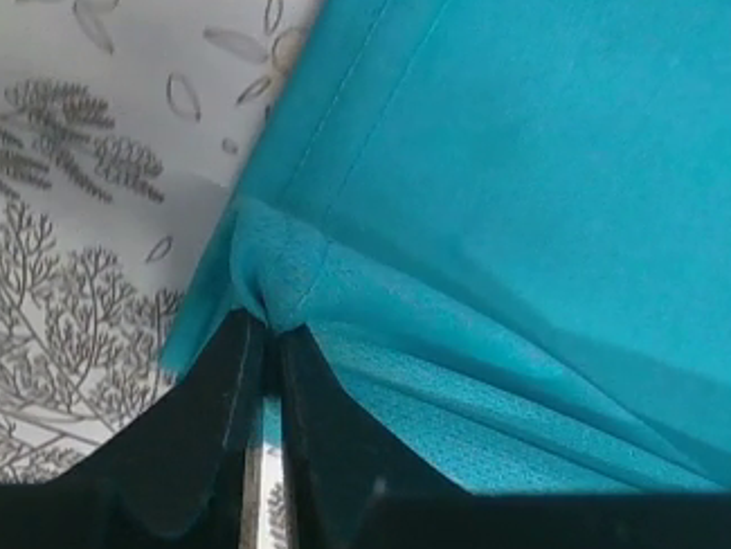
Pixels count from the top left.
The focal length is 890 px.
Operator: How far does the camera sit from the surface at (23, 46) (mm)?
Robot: Approximately 152 millimetres.
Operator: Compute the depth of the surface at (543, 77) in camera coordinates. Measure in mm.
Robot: Approximately 153 millimetres.
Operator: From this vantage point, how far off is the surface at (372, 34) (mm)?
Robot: Approximately 149 millimetres.
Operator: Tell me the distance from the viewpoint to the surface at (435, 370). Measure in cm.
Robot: Approximately 17.8 centimetres.
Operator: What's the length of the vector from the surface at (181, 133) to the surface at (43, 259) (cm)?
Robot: Approximately 4.1 centimetres.
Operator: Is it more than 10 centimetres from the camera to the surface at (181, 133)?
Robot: Yes.
